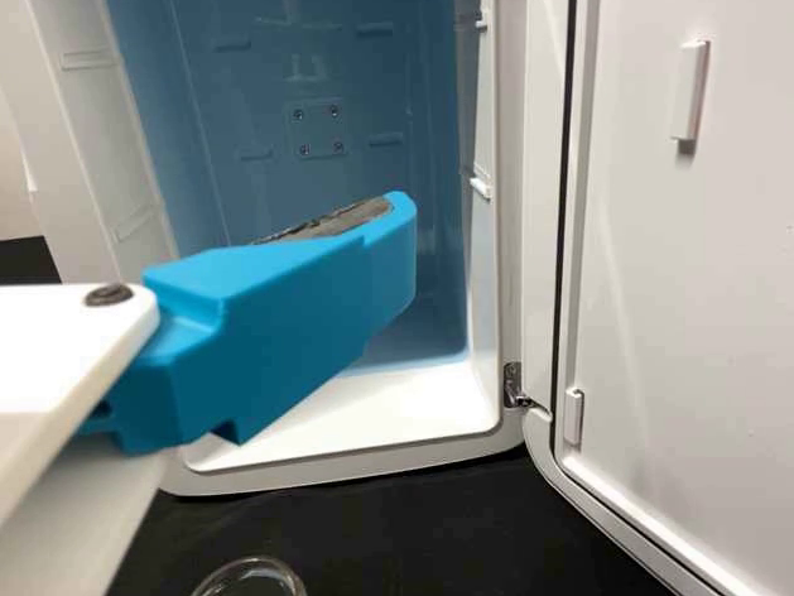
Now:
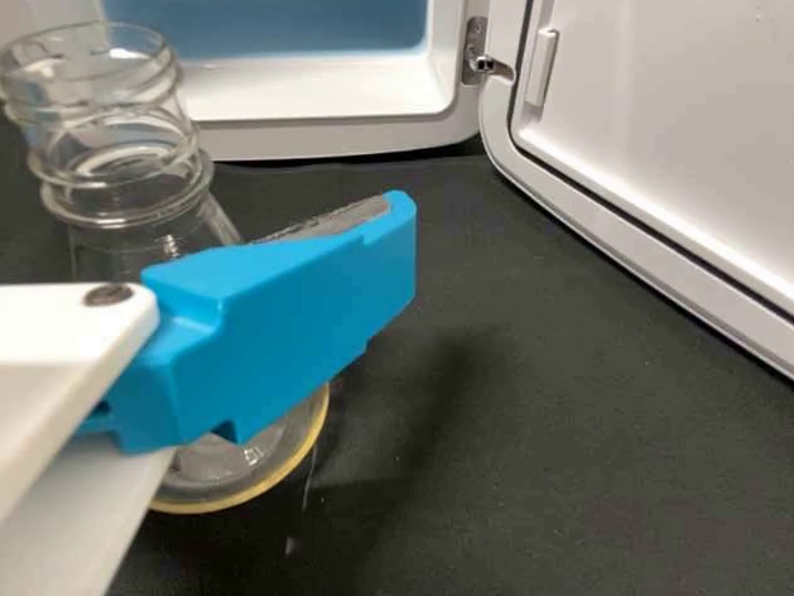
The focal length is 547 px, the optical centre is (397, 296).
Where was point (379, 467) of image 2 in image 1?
out of view
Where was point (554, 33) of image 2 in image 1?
[580, 394]
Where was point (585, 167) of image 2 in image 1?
[628, 505]
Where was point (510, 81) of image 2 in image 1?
[548, 418]
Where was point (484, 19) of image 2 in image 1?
[518, 363]
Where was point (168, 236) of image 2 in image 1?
out of view
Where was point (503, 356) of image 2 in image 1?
out of view
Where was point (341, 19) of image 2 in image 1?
[394, 330]
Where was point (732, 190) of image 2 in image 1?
[767, 563]
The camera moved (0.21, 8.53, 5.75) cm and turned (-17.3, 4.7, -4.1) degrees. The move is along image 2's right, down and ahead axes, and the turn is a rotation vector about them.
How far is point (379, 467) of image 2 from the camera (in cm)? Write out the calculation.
In image 1: out of view, so can't triangulate
Depth ≈ 19.4 cm
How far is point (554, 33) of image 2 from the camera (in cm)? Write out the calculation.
In image 1: (580, 394)
Lens distortion: small
Without the rotation = (580, 394) rotated by (17.3, -4.7, 4.1) degrees = (528, 238)
Parallax in y = 238 - 33 = 205 px
Pixels from centre = 238 - 296 = -58 px
Depth = (focal length * move down - pixels from centre * move ahead) / parallax = (547 * 8.53 - (-58) * 5.75) / 205 = (4665.91 - (-333.5)) / 205 = 4999.41 / 205 = 24.4 cm
